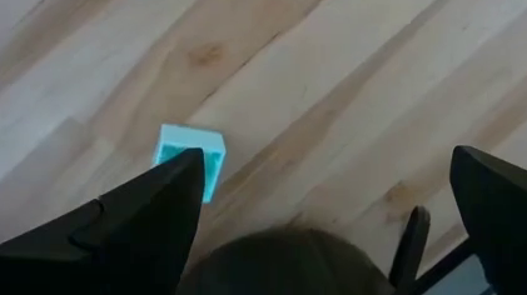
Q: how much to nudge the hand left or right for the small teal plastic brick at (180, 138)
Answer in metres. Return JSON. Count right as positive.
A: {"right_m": -0.066}
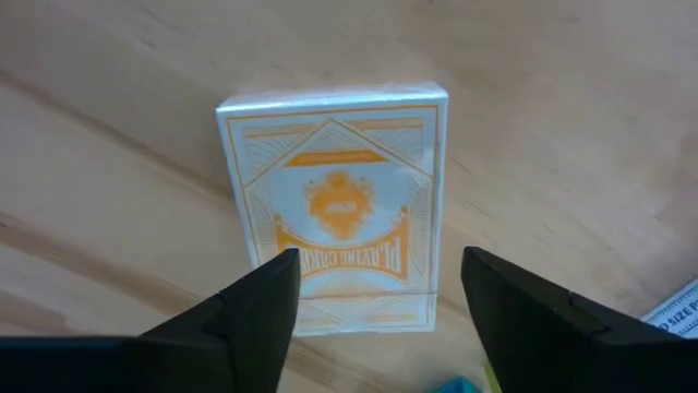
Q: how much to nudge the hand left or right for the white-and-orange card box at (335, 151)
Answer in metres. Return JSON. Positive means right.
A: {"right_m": -0.015}
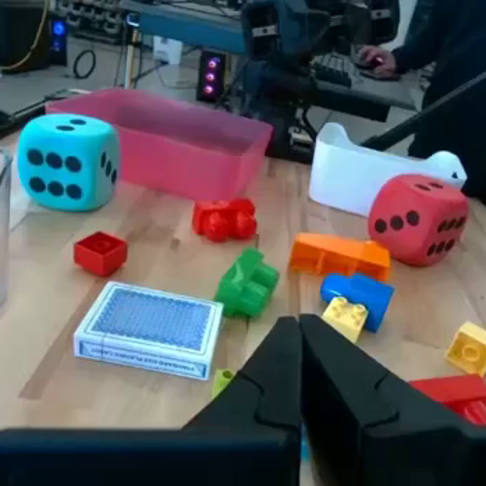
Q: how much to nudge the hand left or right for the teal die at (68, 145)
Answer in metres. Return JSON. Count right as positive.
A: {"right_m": -0.192}
